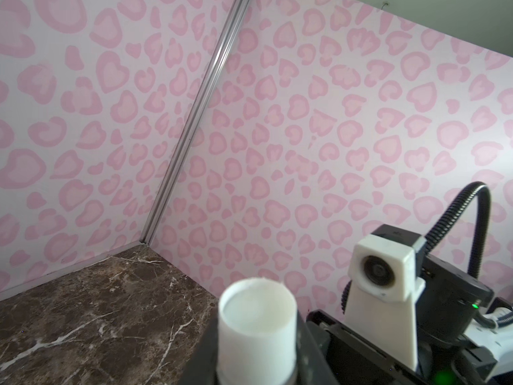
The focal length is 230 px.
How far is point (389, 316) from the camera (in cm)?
15.2
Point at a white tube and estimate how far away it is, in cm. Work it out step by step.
Location: (258, 305)
Endpoints: (218, 334), (295, 335)
Size in the image = √((295 − 218)² + (335 − 334)²) = 77 px
Actual size ≈ 2.2 cm
Distance from the camera = focal length × actual size ÷ size in the image = 230 × 2.2 ÷ 77 = 6.6 cm
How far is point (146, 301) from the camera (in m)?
0.588
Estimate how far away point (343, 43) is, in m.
0.653
